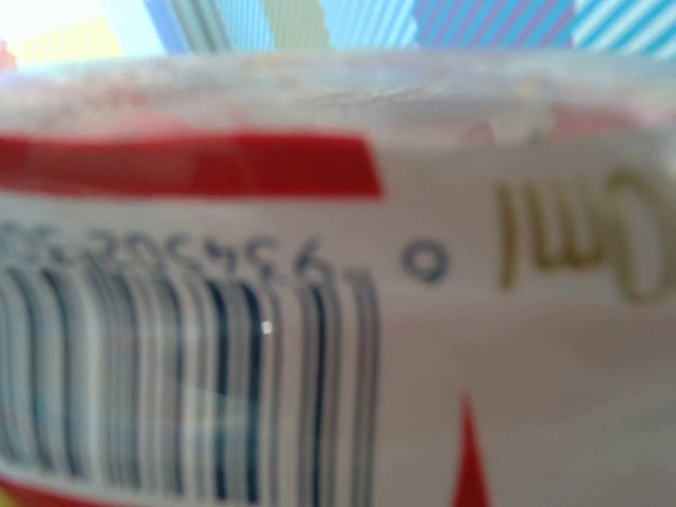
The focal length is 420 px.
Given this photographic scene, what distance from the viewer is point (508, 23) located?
184 millimetres

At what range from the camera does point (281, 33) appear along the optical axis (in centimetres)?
34.1

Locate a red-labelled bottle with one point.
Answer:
(338, 318)

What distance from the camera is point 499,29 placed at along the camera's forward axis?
0.620 feet

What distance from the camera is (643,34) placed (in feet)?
0.48

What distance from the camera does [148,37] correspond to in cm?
41.4

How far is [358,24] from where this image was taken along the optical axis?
0.26 metres

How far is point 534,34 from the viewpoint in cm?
17.7

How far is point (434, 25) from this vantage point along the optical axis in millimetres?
217

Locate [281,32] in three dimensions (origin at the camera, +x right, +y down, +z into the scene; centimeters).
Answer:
(-4.2, -18.4, 34.0)
